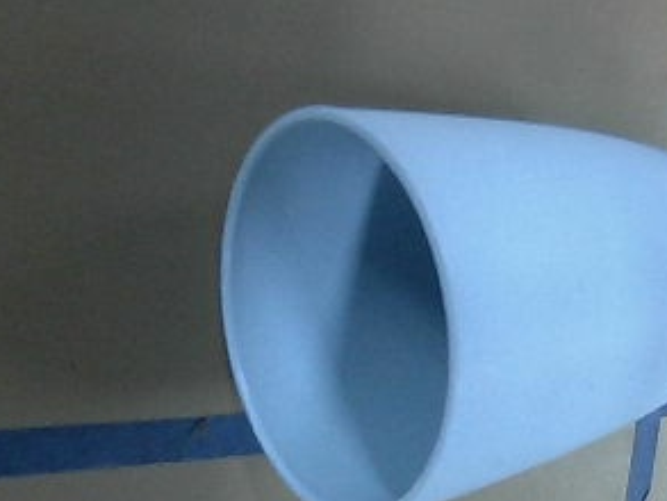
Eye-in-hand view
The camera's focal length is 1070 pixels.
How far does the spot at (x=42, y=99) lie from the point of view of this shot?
Around 0.211 metres
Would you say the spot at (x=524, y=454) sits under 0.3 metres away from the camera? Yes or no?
Yes
